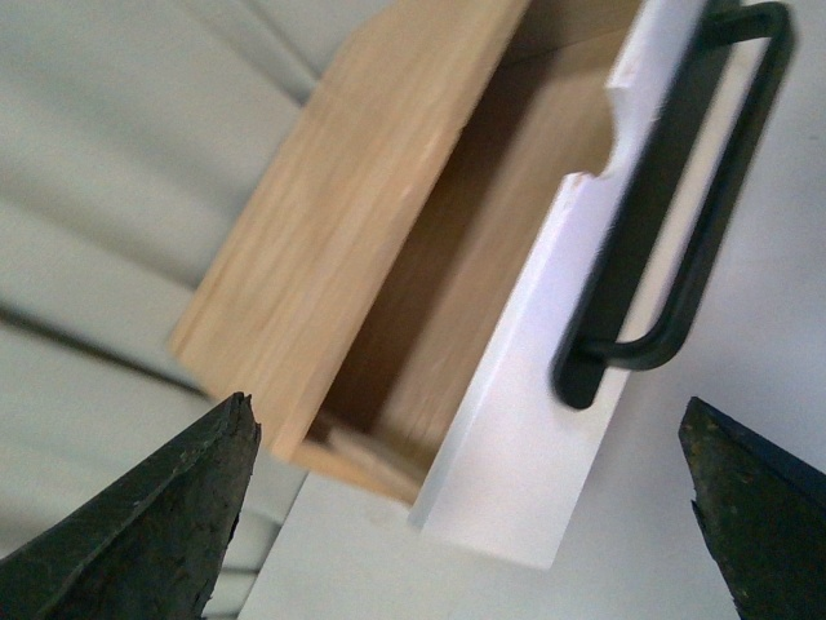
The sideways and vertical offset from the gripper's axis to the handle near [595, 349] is 2.3 in to the right and 1.4 in down.
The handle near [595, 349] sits 4.1 in from the gripper's fingertips.
